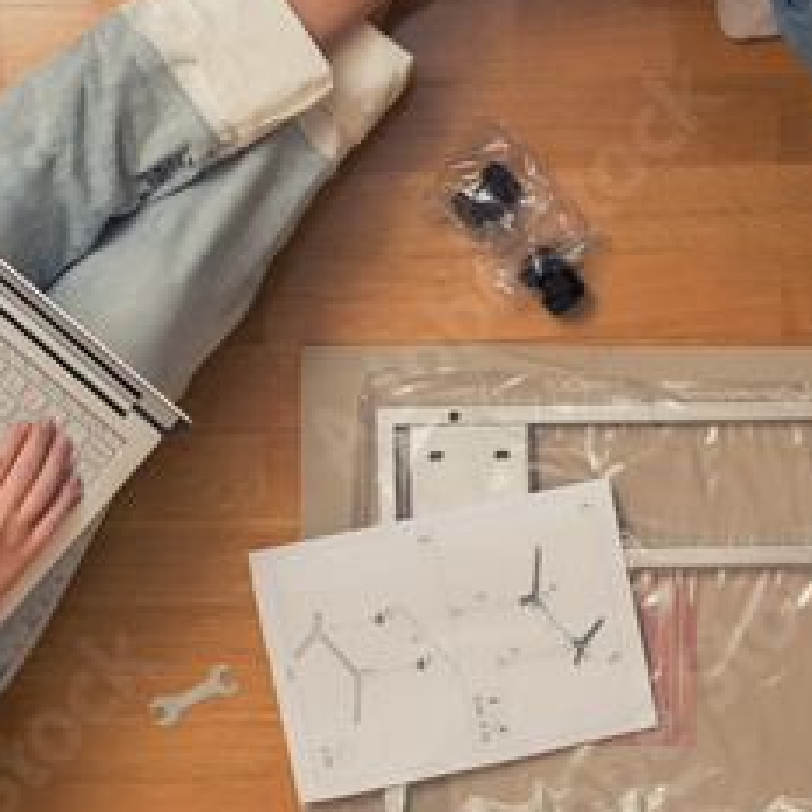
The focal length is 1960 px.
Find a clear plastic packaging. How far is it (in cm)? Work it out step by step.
Location: (516, 215)
Endpoints: (460, 145), (575, 302)
Span in the image = √((575 - 460)² + (302 - 145)²) = 195 px
Physical span ≈ 15.7 cm
Depth = focal length × physical span / span in the image = 1960 × 15.7 / 195 = 157.8 cm
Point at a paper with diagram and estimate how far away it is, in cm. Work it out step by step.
Location: (453, 642)
Endpoints: (274, 677), (635, 603)
Span in the image = √((635 - 274)² + (677 - 603)²) = 369 px
Physical span ≈ 29.1 cm
Depth = focal length × physical span / span in the image = 1960 × 29.1 / 369 = 154.6 cm
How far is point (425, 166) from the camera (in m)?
1.58
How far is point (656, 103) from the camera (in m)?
1.58
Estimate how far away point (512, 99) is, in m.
1.58
